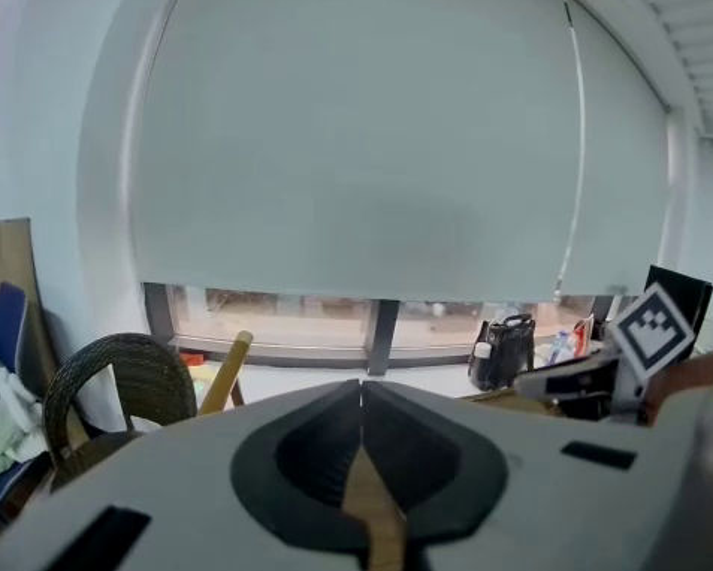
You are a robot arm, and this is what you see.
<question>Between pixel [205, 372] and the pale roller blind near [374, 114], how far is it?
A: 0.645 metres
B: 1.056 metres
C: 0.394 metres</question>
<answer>B: 1.056 metres</answer>
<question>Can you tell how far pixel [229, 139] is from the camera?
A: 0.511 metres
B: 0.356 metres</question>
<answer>A: 0.511 metres</answer>
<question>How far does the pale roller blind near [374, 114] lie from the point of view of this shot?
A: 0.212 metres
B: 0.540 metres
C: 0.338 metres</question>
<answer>B: 0.540 metres</answer>
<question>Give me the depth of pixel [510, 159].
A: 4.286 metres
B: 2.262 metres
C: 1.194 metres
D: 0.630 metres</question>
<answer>D: 0.630 metres</answer>
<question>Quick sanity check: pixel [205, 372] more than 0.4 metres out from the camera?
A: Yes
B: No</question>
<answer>A: Yes</answer>
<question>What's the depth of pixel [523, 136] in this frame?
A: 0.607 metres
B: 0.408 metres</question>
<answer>A: 0.607 metres</answer>
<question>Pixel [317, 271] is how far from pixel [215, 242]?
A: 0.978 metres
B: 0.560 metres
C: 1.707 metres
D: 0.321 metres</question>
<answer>D: 0.321 metres</answer>
